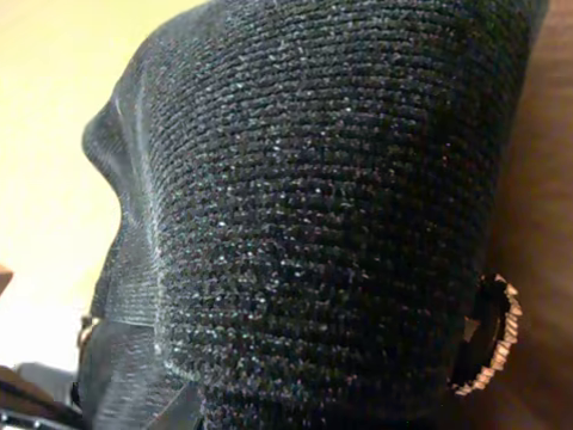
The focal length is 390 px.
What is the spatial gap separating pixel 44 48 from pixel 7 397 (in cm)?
59.1

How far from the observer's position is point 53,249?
76.1 centimetres

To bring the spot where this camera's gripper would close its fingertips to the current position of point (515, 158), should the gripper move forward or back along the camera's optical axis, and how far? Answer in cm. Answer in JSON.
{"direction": "forward", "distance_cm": 2.4}

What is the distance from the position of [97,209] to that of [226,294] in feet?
2.56

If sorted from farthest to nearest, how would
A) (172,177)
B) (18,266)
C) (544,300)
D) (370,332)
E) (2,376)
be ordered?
1. (18,266)
2. (2,376)
3. (544,300)
4. (172,177)
5. (370,332)

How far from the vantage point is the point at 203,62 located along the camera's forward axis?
0.08 metres

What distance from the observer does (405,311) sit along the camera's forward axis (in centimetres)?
6.3

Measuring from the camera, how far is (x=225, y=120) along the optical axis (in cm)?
7.6

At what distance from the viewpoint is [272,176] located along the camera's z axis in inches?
2.66

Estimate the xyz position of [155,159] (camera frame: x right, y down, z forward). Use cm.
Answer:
(-3.0, -1.3, 8.9)

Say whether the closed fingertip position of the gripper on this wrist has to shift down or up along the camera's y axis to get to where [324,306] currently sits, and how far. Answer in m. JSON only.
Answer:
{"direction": "up", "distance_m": 0.020}

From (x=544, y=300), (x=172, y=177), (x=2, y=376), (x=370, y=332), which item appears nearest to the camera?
(x=370, y=332)

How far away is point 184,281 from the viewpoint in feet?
0.23

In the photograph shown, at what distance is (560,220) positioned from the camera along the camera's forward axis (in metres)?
0.10

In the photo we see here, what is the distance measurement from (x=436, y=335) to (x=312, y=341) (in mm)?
22

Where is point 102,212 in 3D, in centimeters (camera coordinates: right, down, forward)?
(-35.9, -0.6, 76.4)

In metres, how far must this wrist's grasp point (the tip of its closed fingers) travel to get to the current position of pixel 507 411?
0.06

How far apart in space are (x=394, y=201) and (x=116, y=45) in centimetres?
71.3

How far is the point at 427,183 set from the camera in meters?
0.07

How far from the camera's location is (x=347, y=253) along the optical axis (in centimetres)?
6.3

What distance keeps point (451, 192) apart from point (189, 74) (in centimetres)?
6.0

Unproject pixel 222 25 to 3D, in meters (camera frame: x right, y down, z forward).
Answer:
(-0.014, -0.041, 0.084)

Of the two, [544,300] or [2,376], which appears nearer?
[544,300]

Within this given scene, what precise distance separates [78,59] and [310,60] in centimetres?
70.0

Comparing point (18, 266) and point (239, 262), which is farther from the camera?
point (18, 266)

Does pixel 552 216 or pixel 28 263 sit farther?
pixel 28 263

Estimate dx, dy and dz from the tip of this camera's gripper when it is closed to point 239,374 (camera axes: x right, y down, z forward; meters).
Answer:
(-0.010, -0.009, -0.033)
